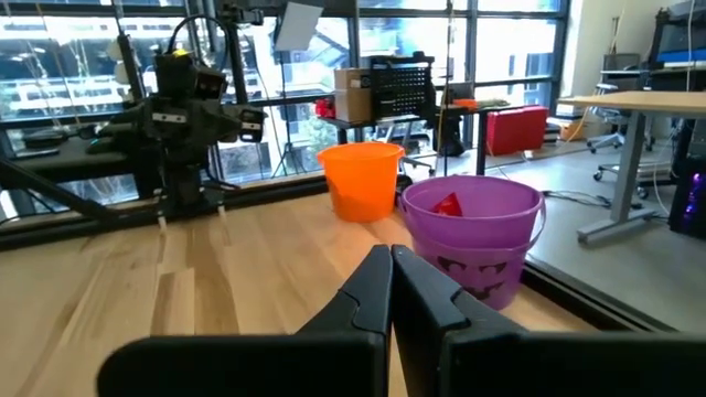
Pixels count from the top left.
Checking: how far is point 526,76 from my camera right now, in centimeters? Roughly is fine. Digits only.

466

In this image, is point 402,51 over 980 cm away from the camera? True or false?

false

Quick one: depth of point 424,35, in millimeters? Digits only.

3976

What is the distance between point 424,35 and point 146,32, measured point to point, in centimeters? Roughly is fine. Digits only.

273

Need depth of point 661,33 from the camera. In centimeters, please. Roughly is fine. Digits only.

379

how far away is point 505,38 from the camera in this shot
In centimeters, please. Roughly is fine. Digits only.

439

